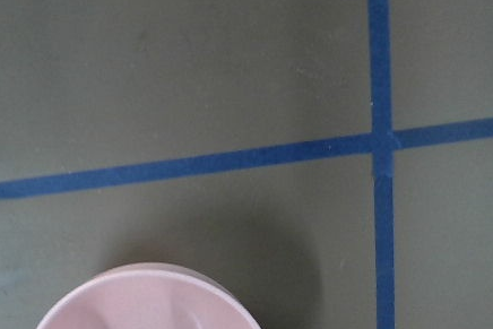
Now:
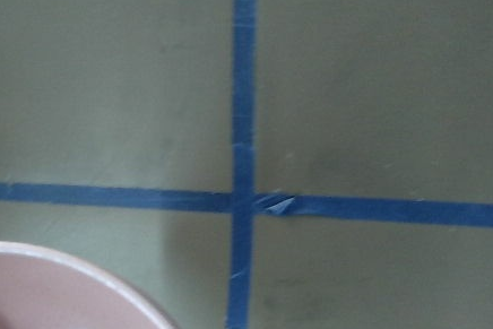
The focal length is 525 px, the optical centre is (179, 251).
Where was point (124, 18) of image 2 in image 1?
out of view
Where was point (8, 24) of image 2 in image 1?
out of view
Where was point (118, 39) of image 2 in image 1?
out of view
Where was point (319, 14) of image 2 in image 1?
out of view
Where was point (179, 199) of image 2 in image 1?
out of view
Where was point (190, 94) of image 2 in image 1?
out of view
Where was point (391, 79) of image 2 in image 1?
[18, 79]
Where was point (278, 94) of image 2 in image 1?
out of view
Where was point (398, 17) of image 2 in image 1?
[7, 28]
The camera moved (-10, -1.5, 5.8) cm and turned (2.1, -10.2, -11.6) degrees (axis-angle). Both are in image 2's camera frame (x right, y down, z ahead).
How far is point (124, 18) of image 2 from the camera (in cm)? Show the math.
Match in image 1: out of view, so can't triangulate
Depth: about 23.1 cm
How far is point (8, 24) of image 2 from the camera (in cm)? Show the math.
Match in image 1: out of view, so can't triangulate
Depth: about 24.4 cm
